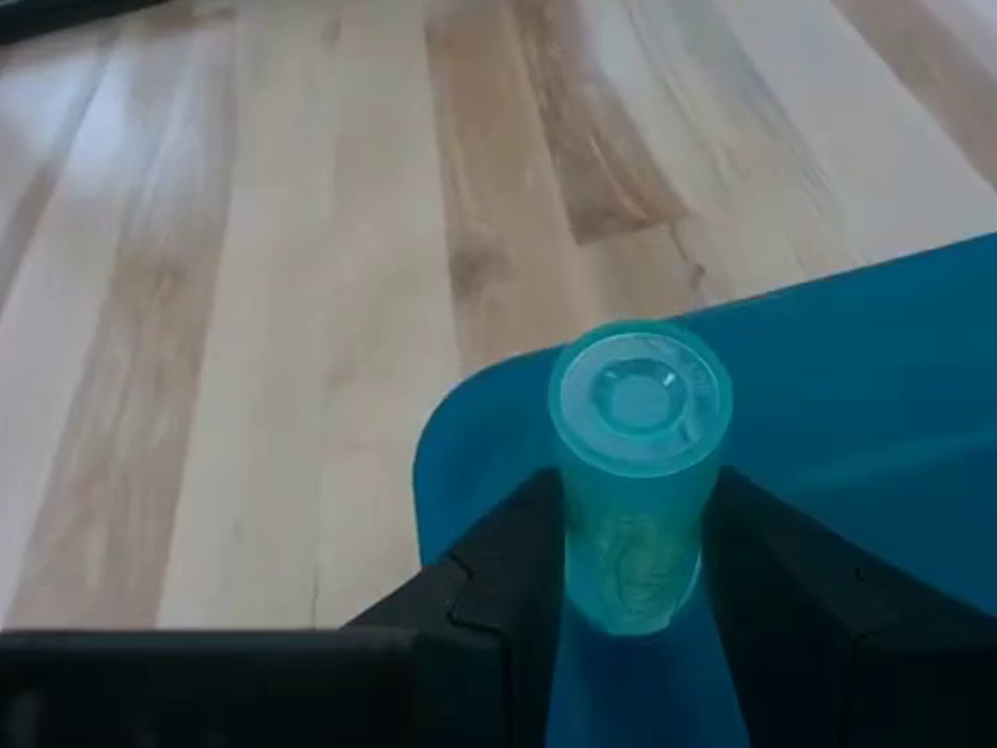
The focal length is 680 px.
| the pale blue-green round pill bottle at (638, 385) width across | 2.0 cm |
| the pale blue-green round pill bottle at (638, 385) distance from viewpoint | 9.0 cm |
